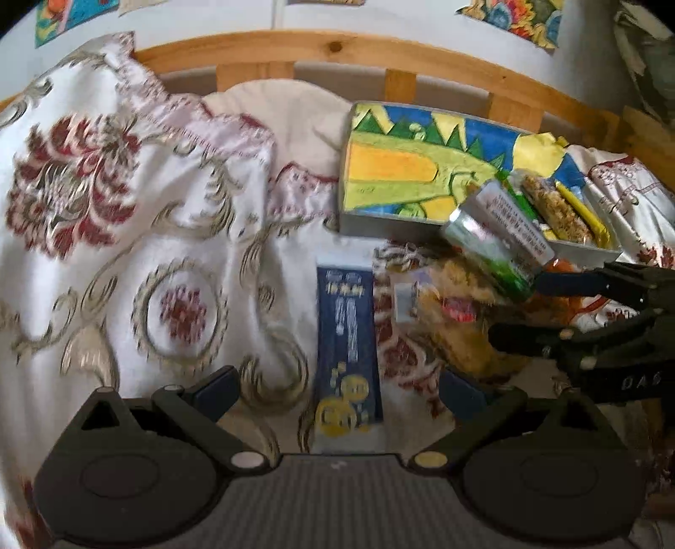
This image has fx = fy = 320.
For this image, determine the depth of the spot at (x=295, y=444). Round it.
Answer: 0.15 meters
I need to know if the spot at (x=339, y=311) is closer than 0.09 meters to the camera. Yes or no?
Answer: No
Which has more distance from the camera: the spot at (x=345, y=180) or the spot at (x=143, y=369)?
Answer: The spot at (x=345, y=180)
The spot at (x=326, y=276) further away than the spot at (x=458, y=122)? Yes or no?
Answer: No
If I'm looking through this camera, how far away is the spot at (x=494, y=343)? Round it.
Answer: 0.17 meters
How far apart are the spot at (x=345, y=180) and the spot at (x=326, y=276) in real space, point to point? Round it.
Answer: 0.14 meters
